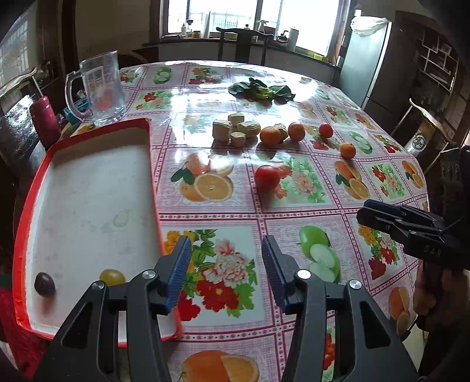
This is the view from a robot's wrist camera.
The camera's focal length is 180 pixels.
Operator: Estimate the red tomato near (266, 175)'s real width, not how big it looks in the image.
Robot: Approximately 31 mm.
